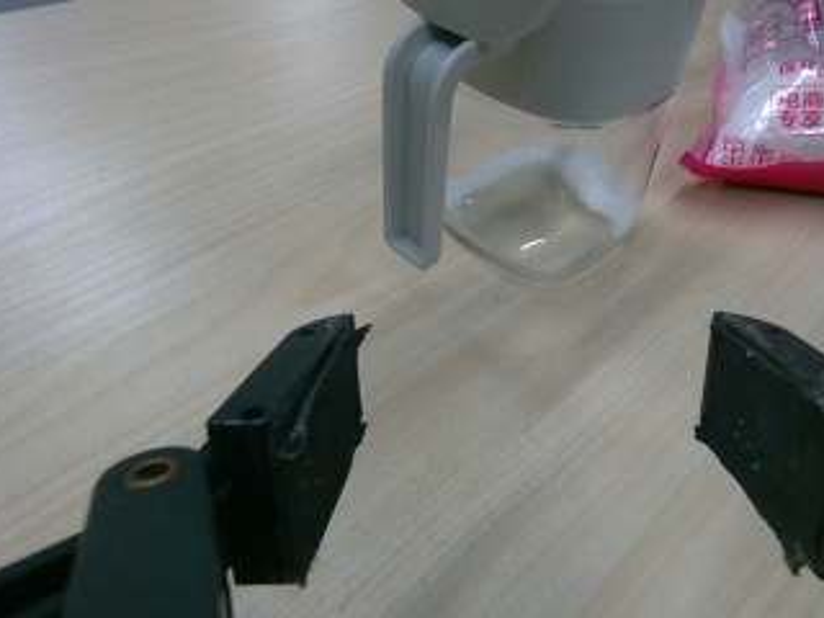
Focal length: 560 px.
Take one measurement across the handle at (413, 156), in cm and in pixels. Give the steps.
Physical size ≈ 6.5 cm
Endpoints: (386, 236), (455, 36)
Size in pixels = sqrt((455 - 386)^2 + (236 - 36)^2) = 212 px
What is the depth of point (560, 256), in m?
0.225
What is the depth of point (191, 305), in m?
0.199
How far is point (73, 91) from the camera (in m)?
0.298
